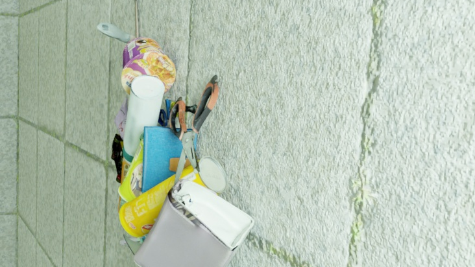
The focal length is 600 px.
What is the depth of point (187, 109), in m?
1.138
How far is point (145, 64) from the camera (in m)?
1.182
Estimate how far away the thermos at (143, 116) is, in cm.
123.5
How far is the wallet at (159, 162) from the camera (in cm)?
113.3
